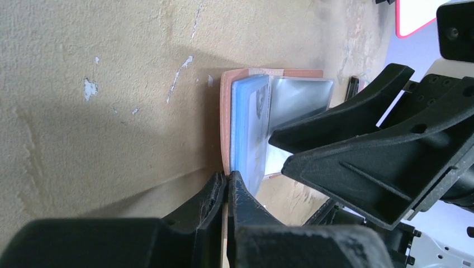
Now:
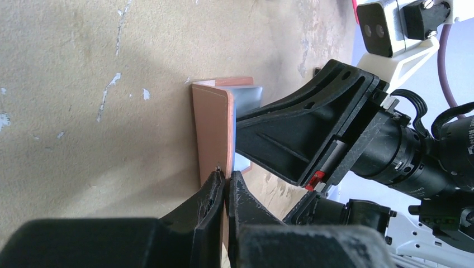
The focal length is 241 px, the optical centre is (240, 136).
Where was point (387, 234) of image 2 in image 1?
[409, 254]
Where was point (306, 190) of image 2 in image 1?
[325, 199]
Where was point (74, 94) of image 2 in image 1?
[152, 71]
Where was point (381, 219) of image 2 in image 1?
[403, 238]
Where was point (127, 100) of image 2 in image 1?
[194, 85]
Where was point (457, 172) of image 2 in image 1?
out of view
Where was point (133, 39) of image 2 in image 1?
[208, 24]
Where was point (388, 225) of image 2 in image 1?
[410, 245]
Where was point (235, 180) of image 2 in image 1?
on the gripper
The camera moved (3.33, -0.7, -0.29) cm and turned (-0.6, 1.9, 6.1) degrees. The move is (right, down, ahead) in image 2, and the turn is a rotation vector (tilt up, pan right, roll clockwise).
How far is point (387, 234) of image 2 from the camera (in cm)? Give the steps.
In image 1: (409, 254)
Lens distortion: small
With the camera's turn undone = (409, 254) rotated by (0.6, -1.9, -6.1) degrees = (408, 231)
Parallax in x = 408 - 387 = 21 px
Pixels from centre = 408 - 240 = 168 px
Depth = (focal length * move right - pixels from centre * move ahead) / parallax = (241 * 3.33 - 168 * (-0.29)) / 21 = (802.53 - (-48.72)) / 21 = 851.25 / 21 = 40.5 cm
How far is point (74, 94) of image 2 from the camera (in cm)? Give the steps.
In image 1: (152, 71)
Lens distortion: small
With the camera's turn undone = (152, 71) rotated by (0.6, -1.9, -6.1) degrees = (136, 78)
Parallax in x = 136 - 74 = 62 px
Pixels from centre = 136 - 240 = -104 px
Depth = (focal length * move right - pixels from centre * move ahead) / parallax = (241 * 3.33 - (-104) * (-0.29)) / 62 = (802.53 - 30.16) / 62 = 772.37 / 62 = 12.5 cm
